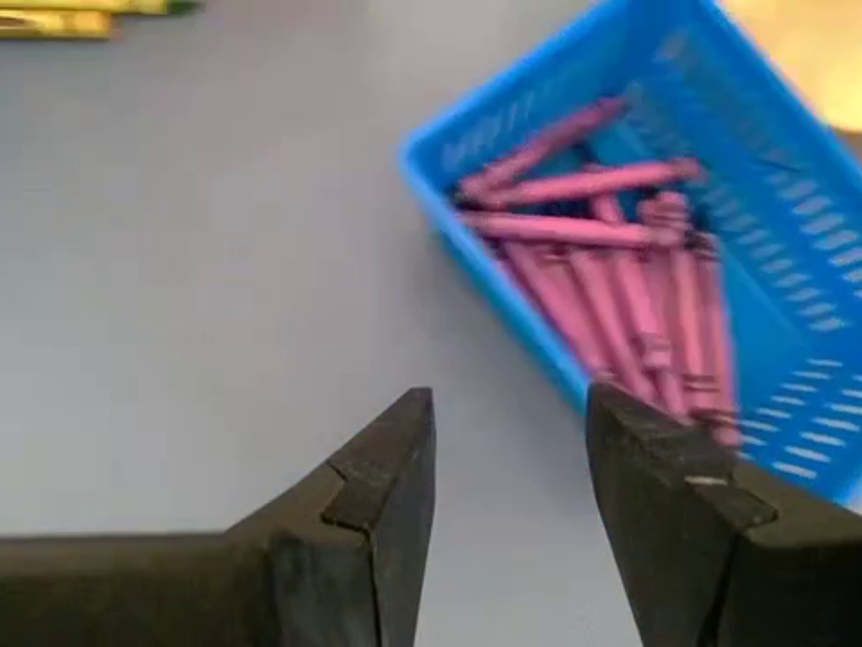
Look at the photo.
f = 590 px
Prompt: In normalised coordinates running from -1 at the left edge to +1 at the right edge, is the blue tray at <859, 324>'s horizontal coordinate positive or negative?
(A) negative
(B) positive
Response: B

Prompt: Which of the purple crayon at <500, 225> or the pink crayon at <595, 115> sits with a smaller gap to the image's upper border?
(A) the pink crayon
(B) the purple crayon
Response: A

